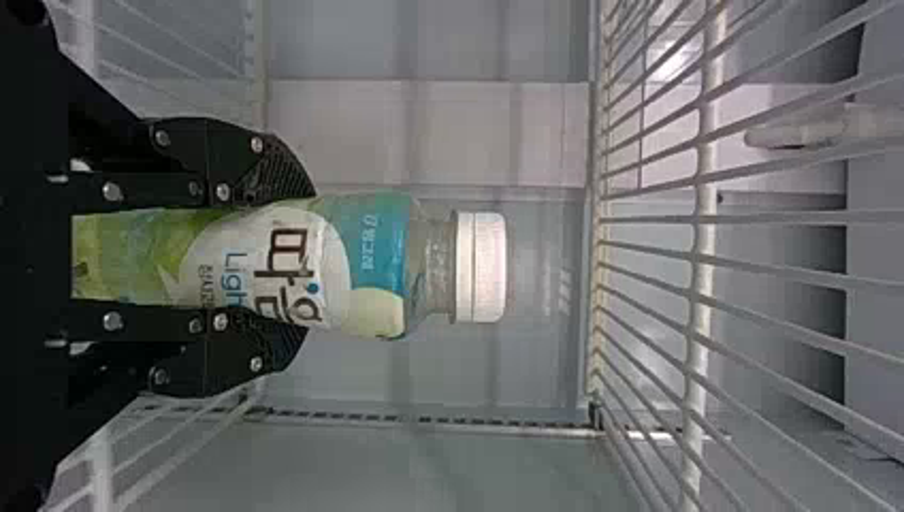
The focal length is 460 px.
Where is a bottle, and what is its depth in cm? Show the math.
Position in the image: (346, 263)
Endpoints: (289, 201), (289, 321)
Size in pixels = 321 - 201 = 120 px
True size ≈ 3.9 cm
Distance = focal length × true size / size in pixels = 460 × 3.9 / 120 = 14.9 cm
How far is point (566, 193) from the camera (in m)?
0.386
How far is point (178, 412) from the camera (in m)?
0.368
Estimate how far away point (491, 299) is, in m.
0.152
